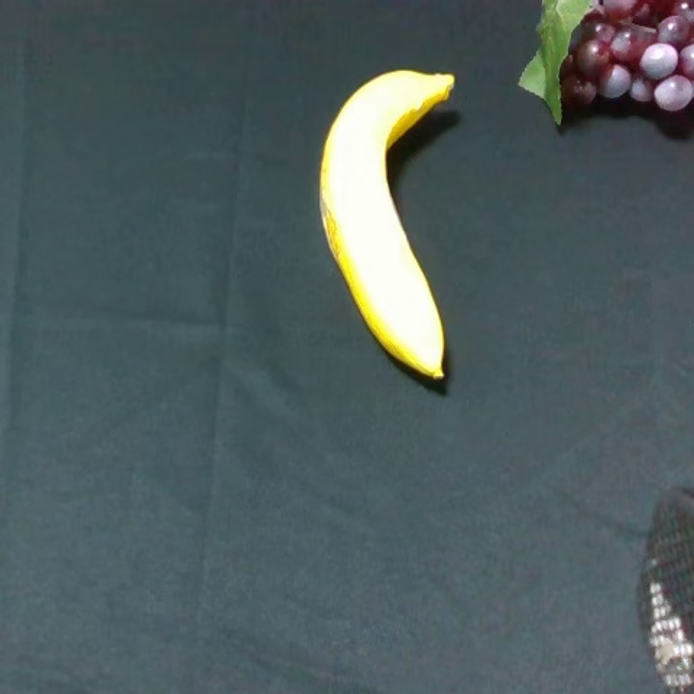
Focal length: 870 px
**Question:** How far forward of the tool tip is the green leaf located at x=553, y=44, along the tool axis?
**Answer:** 15.9 in

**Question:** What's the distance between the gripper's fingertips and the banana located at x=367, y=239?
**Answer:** 11.6 in

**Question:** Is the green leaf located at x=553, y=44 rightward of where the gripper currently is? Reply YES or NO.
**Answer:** YES

